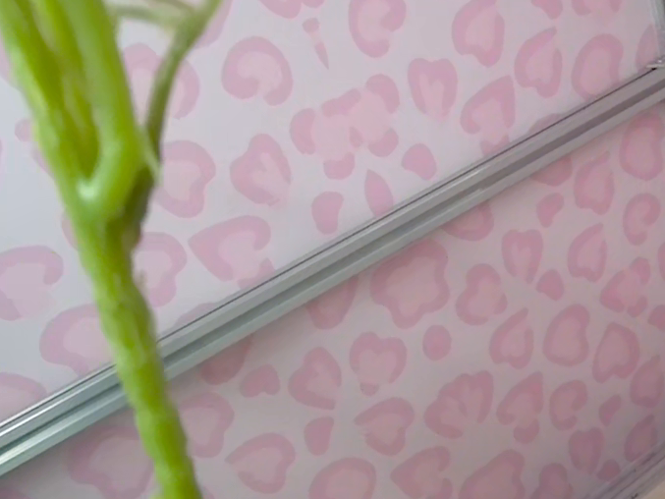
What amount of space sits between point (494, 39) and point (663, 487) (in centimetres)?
50.1

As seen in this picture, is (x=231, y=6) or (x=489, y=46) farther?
(x=489, y=46)

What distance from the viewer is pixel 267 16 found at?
58.5 centimetres

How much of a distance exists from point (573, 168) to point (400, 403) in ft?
0.99

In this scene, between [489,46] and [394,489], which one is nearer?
[489,46]

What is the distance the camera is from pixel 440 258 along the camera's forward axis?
26.43 inches

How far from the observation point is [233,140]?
0.60m

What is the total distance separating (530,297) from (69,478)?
0.47 metres

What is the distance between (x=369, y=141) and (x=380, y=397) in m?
0.24

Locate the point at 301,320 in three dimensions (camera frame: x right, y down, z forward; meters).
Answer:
(-0.024, 0.065, 0.645)

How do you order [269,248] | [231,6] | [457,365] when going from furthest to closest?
[457,365], [269,248], [231,6]

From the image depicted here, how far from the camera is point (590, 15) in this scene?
2.173ft

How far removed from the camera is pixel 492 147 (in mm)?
661

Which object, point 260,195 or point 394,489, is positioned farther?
point 394,489

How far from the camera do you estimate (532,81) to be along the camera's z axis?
65.9 centimetres

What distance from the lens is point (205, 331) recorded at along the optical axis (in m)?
0.58

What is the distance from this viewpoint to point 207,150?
0.59 m

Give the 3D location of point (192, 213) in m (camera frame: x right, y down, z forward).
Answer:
(-0.115, -0.028, 0.599)

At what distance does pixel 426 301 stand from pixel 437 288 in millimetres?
17

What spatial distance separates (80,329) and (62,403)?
0.06 m

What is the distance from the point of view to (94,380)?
58.2cm

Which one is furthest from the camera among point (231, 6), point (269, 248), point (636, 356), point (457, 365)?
point (636, 356)

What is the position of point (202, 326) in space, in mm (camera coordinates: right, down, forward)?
(-103, 61, 580)
